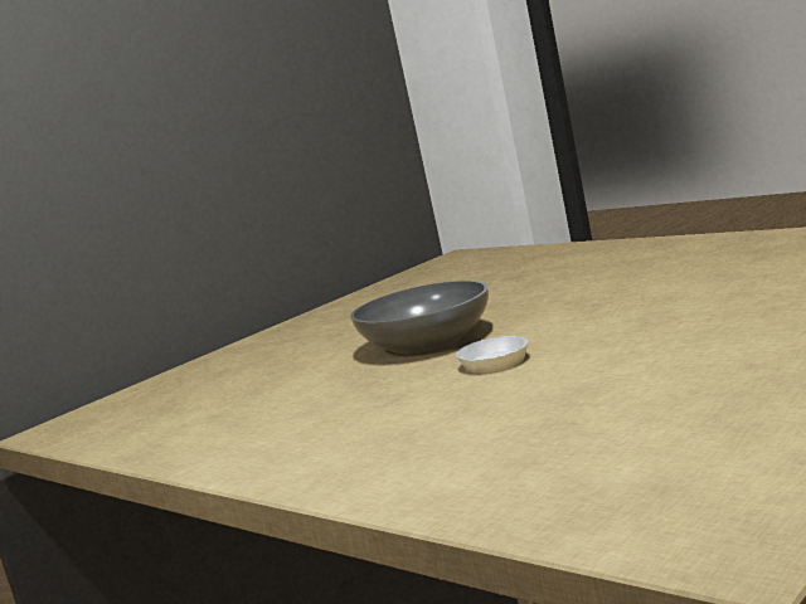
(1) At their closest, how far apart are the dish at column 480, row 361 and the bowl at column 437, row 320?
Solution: approximately 3.6 cm
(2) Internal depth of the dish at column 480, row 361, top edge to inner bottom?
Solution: approximately 1.3 cm
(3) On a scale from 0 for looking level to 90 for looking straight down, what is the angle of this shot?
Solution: approximately 12 degrees
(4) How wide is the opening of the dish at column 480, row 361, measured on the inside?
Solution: approximately 6.6 cm
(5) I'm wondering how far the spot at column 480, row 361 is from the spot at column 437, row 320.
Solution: approximately 9.2 cm
